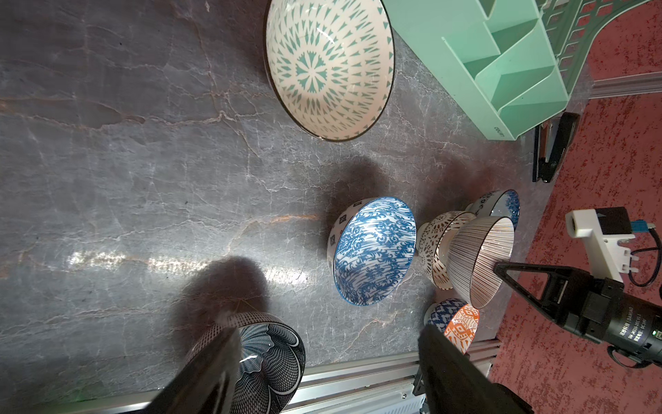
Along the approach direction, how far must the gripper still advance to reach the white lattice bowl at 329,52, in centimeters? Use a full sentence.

For the fingertips to be even with the white lattice bowl at 329,52, the arm must advance 19.9 cm.

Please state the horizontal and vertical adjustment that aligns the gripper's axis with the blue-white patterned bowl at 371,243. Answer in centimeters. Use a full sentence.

The sideways and vertical offset from the gripper's axis to the blue-white patterned bowl at 371,243 is 5.6 cm right and 9.2 cm down.

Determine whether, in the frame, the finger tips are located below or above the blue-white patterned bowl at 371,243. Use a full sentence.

The finger tips appear below the blue-white patterned bowl at 371,243 in the frame.

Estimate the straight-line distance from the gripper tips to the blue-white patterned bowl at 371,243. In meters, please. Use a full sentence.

From the fingertips, the distance to the blue-white patterned bowl at 371,243 comes to 0.217 m.

